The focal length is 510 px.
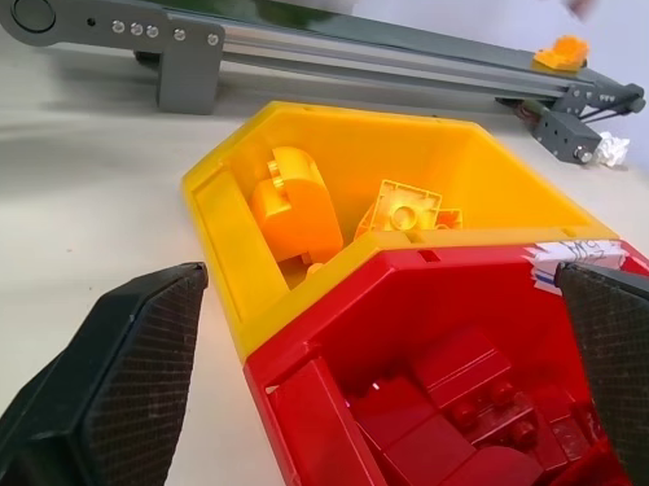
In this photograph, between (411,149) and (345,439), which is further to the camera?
(411,149)

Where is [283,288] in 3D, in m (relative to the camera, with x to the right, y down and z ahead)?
(-0.016, 0.018, 0.200)

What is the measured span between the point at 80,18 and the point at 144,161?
0.098 meters

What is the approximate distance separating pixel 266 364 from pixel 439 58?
1.297 feet

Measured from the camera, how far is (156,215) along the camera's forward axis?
0.905 feet

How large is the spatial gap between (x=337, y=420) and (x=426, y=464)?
3.5 centimetres

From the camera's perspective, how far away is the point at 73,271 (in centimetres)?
23.0

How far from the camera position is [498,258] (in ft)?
0.630

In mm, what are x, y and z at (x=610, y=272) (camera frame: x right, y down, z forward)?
(51, 5, 89)

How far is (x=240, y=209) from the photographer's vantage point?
234 millimetres

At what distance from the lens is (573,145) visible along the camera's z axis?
550 millimetres

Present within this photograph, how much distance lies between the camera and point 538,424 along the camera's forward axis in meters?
0.192

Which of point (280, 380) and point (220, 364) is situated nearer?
point (280, 380)

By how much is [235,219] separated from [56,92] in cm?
21.8

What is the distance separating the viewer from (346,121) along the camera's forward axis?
0.866 ft

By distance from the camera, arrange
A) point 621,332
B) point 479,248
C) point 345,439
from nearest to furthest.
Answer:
point 621,332, point 345,439, point 479,248

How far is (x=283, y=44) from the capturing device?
393mm

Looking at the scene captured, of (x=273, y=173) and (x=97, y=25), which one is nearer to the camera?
(x=273, y=173)

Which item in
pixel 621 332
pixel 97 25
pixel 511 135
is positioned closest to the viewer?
pixel 621 332

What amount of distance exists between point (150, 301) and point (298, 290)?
111 millimetres

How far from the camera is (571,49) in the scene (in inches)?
24.40

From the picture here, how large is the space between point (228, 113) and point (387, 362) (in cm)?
27.8

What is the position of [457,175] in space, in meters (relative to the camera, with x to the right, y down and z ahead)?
(0.081, -0.041, 0.310)
